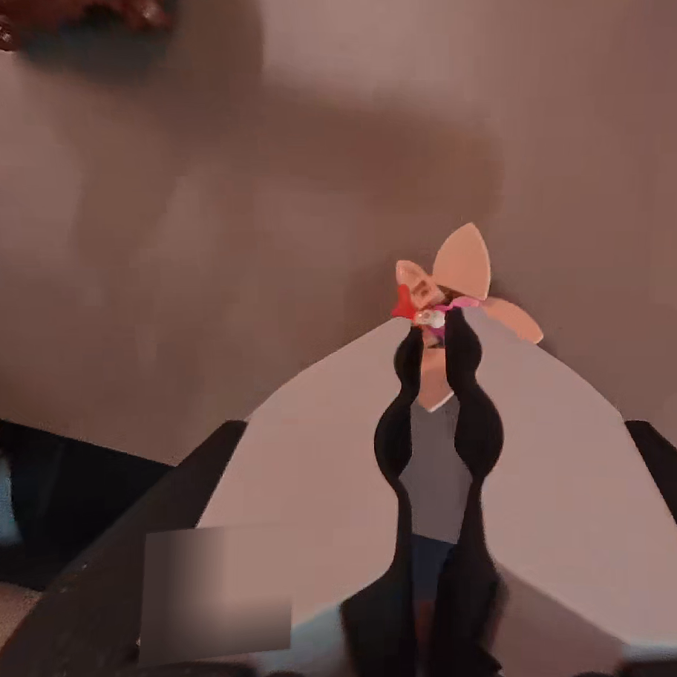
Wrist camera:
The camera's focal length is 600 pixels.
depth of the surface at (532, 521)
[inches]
2.9
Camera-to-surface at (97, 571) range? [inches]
3.0
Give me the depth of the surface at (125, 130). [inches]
8.7
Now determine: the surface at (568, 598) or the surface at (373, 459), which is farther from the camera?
surface at (373, 459)
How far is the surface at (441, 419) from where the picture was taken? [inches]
6.5
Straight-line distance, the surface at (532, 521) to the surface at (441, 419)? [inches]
3.6
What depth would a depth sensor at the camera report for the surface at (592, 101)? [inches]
6.2
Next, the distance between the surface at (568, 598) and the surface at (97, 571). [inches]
2.2
